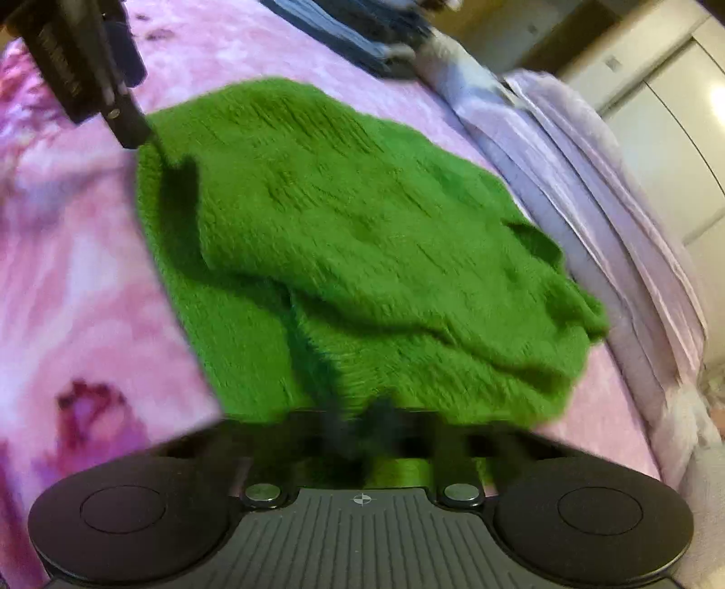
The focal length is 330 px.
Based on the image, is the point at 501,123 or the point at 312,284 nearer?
the point at 312,284

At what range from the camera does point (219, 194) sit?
0.15 metres

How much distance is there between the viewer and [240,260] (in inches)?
5.76

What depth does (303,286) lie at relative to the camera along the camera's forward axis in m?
0.15

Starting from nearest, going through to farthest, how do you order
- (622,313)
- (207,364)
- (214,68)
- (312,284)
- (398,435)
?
(398,435)
(207,364)
(312,284)
(214,68)
(622,313)

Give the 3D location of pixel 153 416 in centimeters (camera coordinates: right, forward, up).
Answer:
(-8.0, 11.4, -4.7)

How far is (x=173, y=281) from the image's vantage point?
13.4cm

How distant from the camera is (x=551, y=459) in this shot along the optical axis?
58mm

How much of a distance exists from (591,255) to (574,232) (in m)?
0.06

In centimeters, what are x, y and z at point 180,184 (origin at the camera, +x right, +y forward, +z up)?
(-8.5, 14.6, 6.1)

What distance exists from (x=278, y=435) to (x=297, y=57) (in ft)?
1.88

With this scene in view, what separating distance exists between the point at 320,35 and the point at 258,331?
68.8cm

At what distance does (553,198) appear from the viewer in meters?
0.53

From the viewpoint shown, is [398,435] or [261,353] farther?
[261,353]

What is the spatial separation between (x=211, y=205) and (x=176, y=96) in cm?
16.1

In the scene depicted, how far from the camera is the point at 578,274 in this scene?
52.0 centimetres

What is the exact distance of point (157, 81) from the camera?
201 mm

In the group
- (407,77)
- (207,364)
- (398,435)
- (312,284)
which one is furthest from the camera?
(407,77)

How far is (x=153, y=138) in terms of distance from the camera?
15.4 centimetres

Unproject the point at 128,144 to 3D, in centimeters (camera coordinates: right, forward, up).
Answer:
(-12.2, 13.8, 8.8)

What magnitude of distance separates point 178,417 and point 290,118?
0.20 meters

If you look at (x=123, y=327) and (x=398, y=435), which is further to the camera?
(x=123, y=327)

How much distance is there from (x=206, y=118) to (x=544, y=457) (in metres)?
0.24
